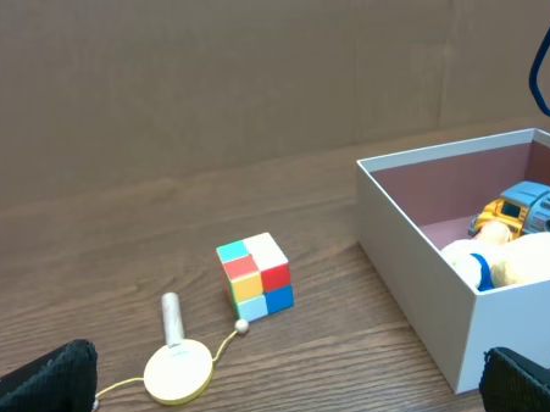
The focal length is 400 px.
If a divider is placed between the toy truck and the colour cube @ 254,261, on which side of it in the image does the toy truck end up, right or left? right
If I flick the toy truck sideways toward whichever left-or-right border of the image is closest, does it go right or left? right
